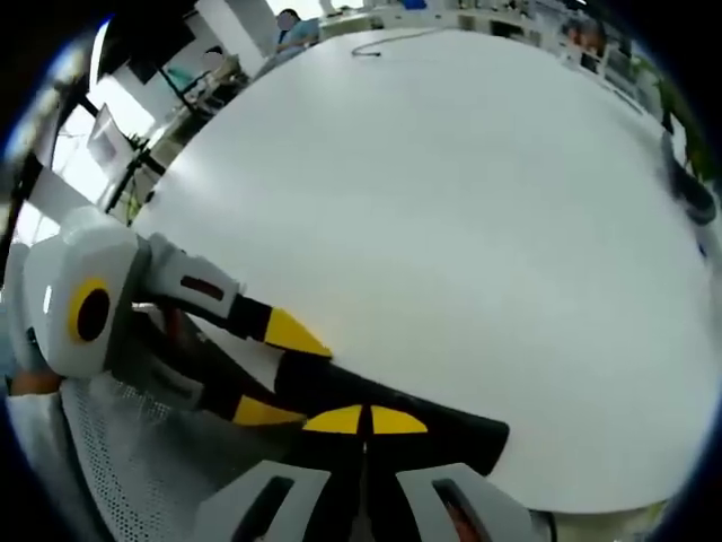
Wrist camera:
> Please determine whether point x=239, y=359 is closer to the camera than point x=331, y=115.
yes
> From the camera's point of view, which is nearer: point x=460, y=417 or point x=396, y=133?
That would be point x=460, y=417.
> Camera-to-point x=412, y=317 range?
15.4cm.
